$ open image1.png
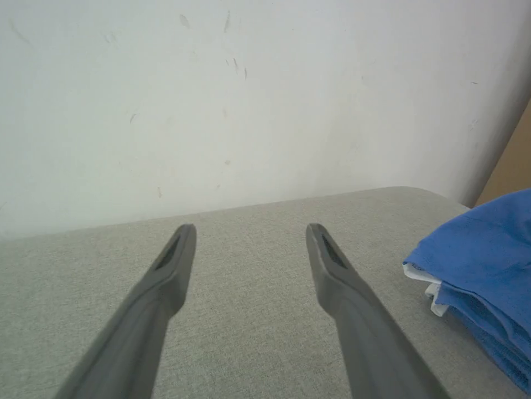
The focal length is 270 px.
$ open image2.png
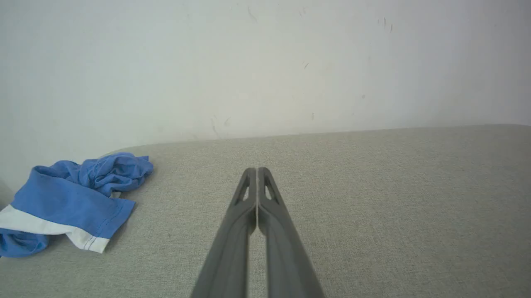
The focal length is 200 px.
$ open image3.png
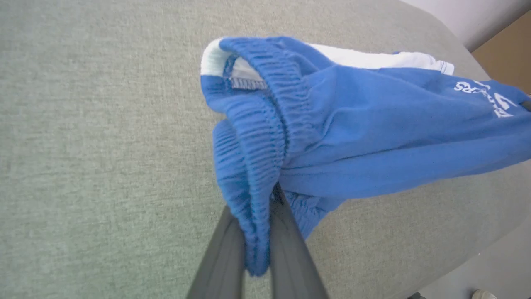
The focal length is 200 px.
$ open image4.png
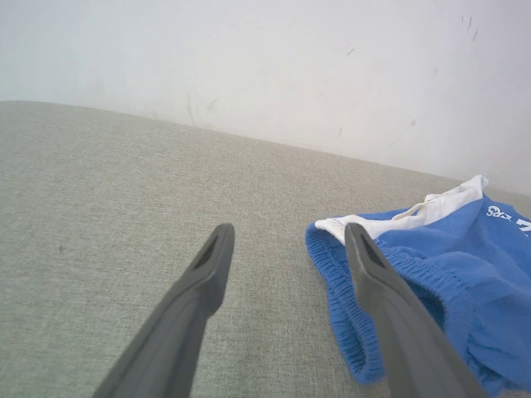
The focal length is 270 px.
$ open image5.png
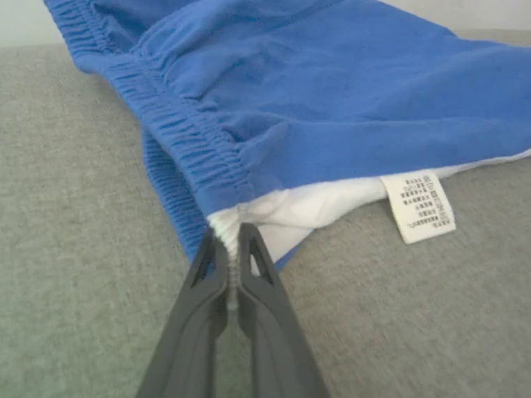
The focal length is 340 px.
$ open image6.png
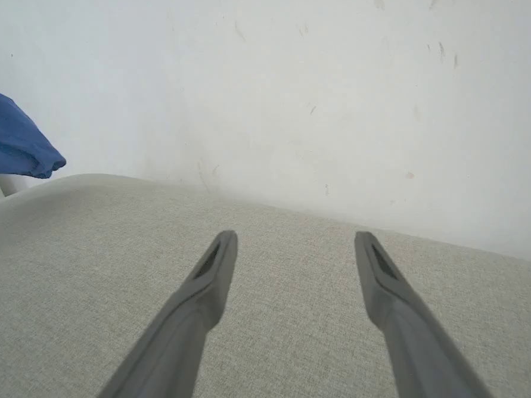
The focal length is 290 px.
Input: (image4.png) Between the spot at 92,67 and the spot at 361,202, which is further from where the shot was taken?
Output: the spot at 92,67
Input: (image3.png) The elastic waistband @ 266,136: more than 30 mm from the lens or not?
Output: yes
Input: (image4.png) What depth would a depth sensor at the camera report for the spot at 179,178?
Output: approx. 274 mm
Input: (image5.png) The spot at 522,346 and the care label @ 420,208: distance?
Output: approx. 60 mm
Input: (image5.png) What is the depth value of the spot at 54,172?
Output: approx. 128 mm
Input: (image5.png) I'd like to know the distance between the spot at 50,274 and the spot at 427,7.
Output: approx. 542 mm
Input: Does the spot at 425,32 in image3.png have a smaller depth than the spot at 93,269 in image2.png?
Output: no
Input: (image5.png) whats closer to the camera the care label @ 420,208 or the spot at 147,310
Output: the spot at 147,310
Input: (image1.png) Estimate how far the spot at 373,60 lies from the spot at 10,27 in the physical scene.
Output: approx. 572 mm
